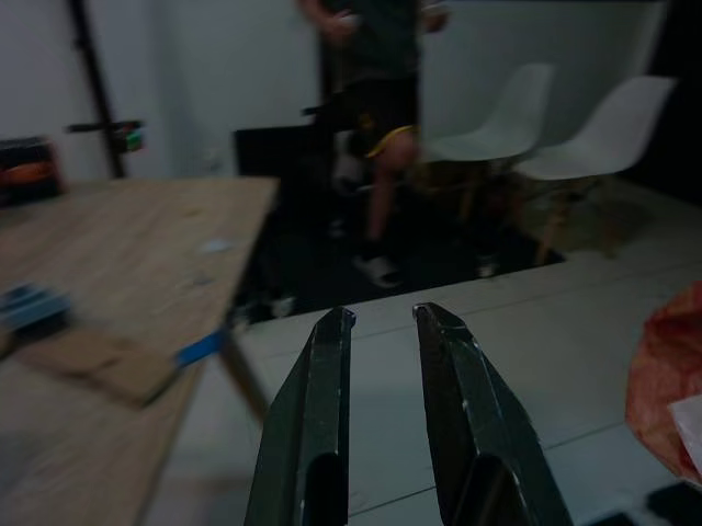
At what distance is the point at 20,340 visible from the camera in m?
0.369

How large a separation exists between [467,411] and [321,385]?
2.4cm

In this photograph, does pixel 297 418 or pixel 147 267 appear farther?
pixel 147 267

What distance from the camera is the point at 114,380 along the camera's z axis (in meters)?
0.332

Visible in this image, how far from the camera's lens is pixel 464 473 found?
67mm

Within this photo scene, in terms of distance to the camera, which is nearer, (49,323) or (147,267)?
(49,323)

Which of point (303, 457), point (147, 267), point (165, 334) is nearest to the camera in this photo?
point (303, 457)

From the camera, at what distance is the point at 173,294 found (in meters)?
0.445

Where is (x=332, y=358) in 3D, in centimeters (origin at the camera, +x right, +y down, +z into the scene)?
(-0.4, 1.7, 8.2)

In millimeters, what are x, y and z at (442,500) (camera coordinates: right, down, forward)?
(15, 40, 75)

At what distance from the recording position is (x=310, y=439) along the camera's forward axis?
65mm

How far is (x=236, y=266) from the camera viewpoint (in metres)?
0.506

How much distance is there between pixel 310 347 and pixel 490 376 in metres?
0.035

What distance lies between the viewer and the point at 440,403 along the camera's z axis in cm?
7.9

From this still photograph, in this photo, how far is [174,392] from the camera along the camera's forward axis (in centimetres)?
33.1

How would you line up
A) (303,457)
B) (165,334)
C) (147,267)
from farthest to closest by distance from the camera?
(147,267), (165,334), (303,457)

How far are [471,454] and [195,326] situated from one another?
0.367m

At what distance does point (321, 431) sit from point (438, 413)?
0.023 meters

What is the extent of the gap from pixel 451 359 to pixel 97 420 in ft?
1.023

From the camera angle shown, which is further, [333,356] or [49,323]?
[49,323]

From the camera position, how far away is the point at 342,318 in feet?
0.320

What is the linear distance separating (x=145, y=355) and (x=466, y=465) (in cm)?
34.6

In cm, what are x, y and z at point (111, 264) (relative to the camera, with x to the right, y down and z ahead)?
(-27.5, 0.0, 50.1)
